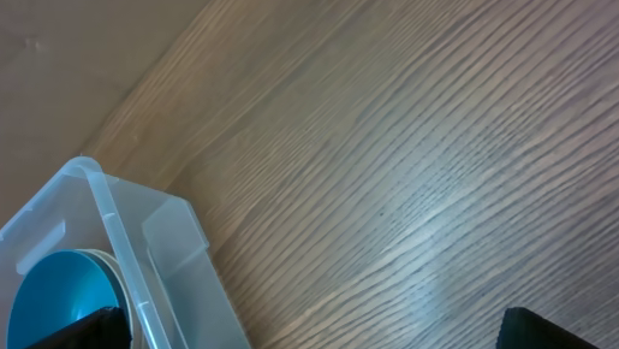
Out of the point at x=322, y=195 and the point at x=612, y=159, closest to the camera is the point at x=612, y=159.
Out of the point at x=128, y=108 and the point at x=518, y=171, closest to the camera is the point at x=518, y=171.
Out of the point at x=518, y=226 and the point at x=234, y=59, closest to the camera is the point at x=518, y=226.
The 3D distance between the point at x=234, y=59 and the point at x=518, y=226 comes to thirty-four centimetres.
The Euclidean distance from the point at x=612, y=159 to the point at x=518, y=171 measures six centimetres.
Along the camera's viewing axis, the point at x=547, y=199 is thirty-one centimetres out.
